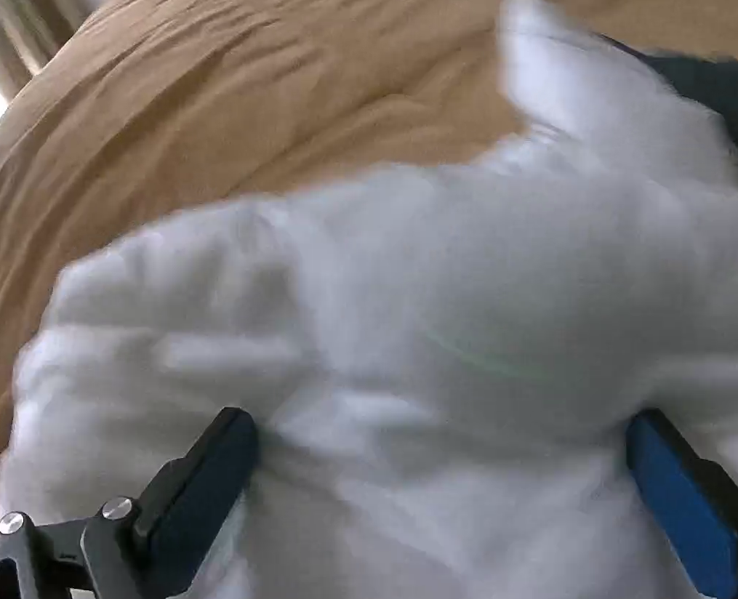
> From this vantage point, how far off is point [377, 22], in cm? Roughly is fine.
about 27 cm
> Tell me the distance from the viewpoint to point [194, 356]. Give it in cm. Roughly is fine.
about 13 cm
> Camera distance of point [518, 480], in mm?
about 103 mm
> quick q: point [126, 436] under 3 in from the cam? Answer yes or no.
no
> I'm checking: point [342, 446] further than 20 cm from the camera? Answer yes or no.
no
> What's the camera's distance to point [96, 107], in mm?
about 302 mm
